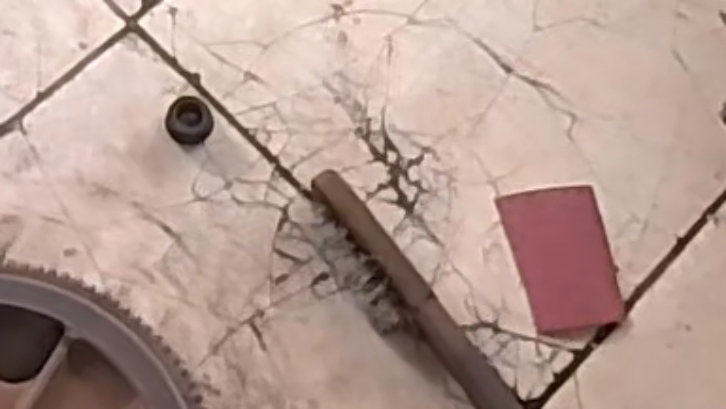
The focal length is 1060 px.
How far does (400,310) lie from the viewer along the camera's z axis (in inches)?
28.42

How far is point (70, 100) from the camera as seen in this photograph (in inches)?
30.12

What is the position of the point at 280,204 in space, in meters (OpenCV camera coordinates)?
(-0.060, 0.000, 0.760)

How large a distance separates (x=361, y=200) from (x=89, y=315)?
0.664 feet

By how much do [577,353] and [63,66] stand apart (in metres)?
0.425

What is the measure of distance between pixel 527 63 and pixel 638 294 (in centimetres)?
19.0

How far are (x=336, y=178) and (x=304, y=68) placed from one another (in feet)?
0.338

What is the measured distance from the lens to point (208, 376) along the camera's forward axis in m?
0.717

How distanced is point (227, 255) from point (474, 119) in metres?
0.212

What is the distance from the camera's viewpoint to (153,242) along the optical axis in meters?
0.740

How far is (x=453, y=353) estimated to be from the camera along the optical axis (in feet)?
2.358

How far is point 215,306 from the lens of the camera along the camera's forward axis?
734 mm

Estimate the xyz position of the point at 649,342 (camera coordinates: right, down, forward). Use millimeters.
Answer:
(196, 94, 762)

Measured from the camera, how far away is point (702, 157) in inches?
31.95

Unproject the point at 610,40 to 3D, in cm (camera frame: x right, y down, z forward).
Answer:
(19.1, -12.9, 83.7)

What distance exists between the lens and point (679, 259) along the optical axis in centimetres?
78.5

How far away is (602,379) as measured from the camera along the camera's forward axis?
74.9 centimetres

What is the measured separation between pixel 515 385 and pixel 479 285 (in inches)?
2.80
